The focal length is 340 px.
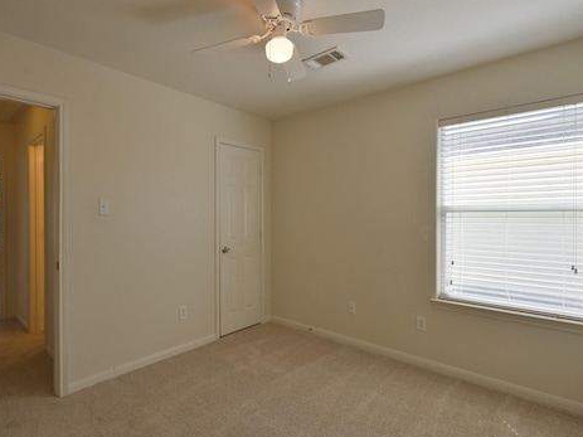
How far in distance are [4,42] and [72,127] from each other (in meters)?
0.64

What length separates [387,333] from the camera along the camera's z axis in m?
3.29

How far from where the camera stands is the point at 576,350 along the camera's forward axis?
2.48 m

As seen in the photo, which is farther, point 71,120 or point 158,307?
point 158,307

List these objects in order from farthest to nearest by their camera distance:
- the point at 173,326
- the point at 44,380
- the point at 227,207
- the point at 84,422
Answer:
the point at 227,207 > the point at 173,326 > the point at 44,380 > the point at 84,422

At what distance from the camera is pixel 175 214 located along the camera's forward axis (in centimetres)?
312

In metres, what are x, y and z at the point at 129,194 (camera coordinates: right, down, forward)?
(-1.39, -0.20, 2.72)

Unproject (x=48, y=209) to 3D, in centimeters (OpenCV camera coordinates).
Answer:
(-232, -8, 296)

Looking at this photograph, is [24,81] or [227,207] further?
[227,207]

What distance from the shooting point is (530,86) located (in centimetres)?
263

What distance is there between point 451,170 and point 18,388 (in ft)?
12.6

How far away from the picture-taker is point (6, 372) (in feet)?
8.37

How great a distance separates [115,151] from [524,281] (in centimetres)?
331

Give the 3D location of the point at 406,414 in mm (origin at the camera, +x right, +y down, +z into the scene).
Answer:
(748, 1312, 2336)

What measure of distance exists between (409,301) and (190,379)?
2019 mm

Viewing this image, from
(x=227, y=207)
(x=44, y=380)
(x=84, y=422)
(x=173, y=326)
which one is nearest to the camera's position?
(x=84, y=422)

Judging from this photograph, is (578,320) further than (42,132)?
No

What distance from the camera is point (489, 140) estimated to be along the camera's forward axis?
2808 mm

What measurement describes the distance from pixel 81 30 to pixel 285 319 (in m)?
3.43

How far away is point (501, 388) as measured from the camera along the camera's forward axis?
272 cm

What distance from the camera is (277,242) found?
418 cm

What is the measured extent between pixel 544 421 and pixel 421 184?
1.84 metres

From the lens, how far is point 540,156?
2606 mm
